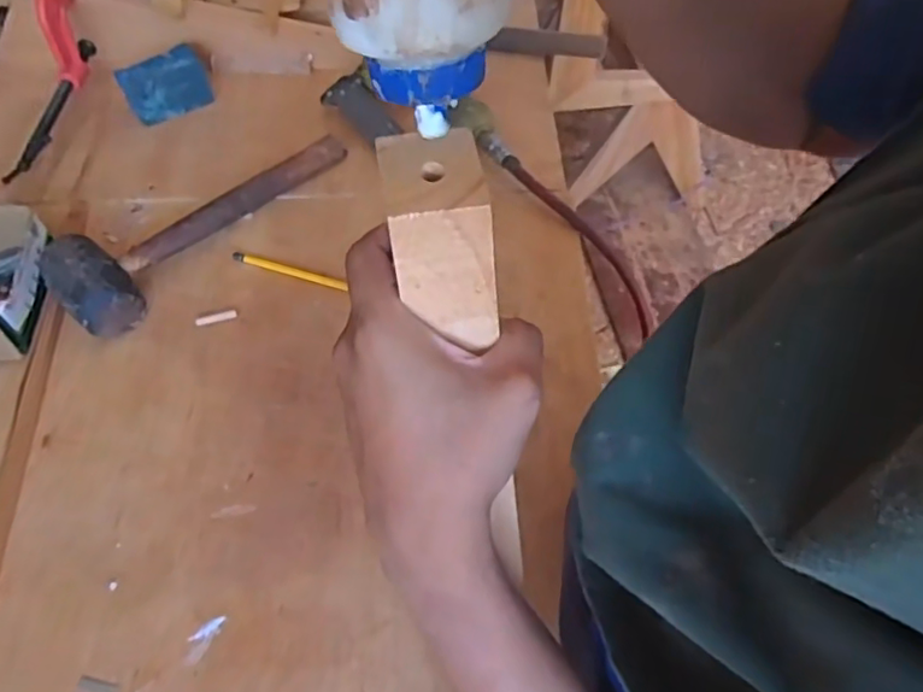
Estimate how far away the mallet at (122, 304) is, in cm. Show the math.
Opposite edges: (41, 272), (347, 155)
Physical size ≈ 33.3 cm
Size in the image = √((347 − 41)² + (272 − 155)²) = 328 px
Focal length ≈ 670 px
Depth = focal length × physical size ÷ size in the image = 670 × 33.3 ÷ 328 = 68.0 cm
